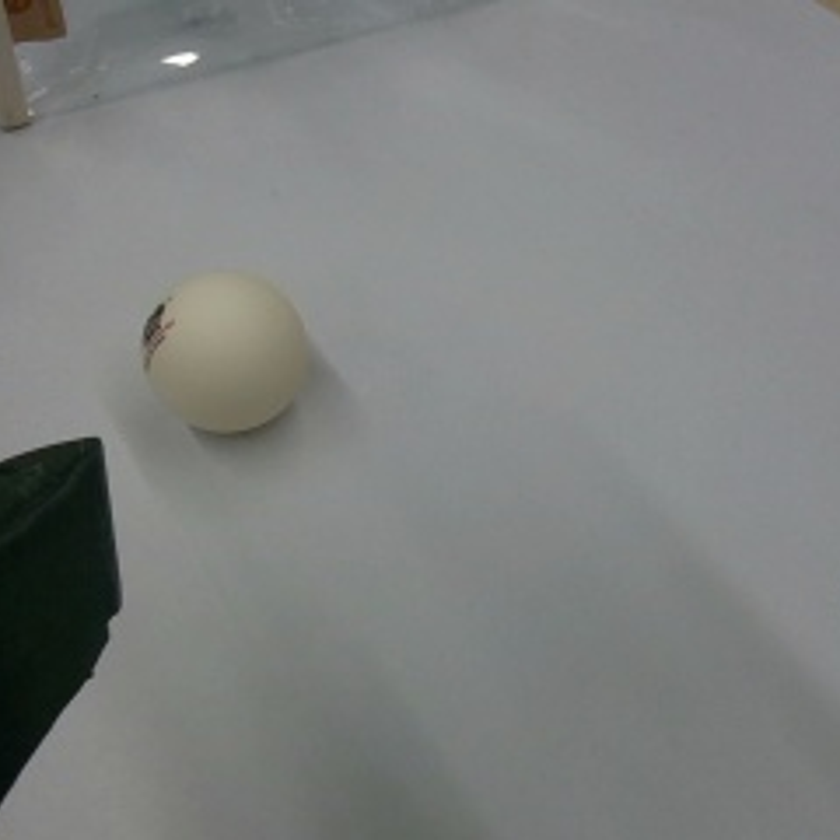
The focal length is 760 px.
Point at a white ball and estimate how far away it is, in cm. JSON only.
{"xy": [225, 334], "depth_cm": 17.1}
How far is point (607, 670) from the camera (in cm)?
16.9
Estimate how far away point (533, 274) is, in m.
0.241
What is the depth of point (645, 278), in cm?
24.3
